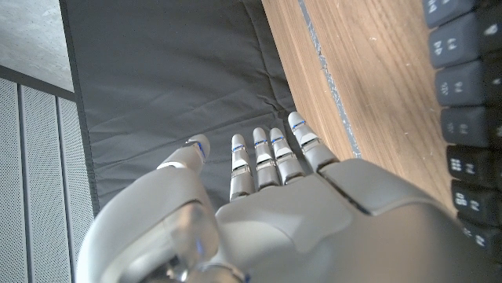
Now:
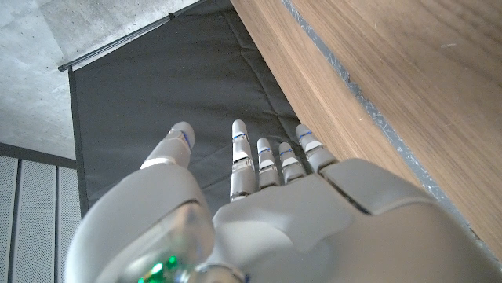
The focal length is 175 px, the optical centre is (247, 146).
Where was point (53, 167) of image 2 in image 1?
[53, 96]
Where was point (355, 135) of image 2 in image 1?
[322, 105]
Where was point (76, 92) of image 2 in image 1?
[68, 19]
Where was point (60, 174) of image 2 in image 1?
[60, 105]
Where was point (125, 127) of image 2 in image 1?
[121, 66]
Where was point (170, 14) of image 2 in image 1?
out of view
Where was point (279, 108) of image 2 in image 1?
[271, 69]
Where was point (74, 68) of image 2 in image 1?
out of view
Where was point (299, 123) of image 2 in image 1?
[287, 86]
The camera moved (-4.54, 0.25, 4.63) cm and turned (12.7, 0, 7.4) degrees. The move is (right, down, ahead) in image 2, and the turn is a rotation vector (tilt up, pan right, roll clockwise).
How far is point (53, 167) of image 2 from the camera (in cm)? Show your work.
In image 1: (53, 96)
Lens distortion: small
With the camera's turn undone = (53, 96) rotated by (-12.7, 0, -7.4) degrees = (55, 160)
Shift in y = 160 − 167 = -7 px, too small to triangulate
Depth by eye ≈ 114.2 cm
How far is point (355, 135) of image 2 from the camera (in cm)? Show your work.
In image 1: (322, 105)
Lens distortion: small
With the camera's turn undone = (322, 105) rotated by (-12.7, 0, -7.4) degrees = (316, 135)
Shift in x = 316 − 355 = -39 px
Pixels from centre = 316 − 247 = 69 px
Depth = (focal length × move right − pixels from centre × move ahead) ÷ shift = (175 × (-4.54) − 69 × 4.63) ÷ (-39) = (-794.5 − 319.47) ÷ (-39) = -1113.97 ÷ (-39) = 28.6 cm
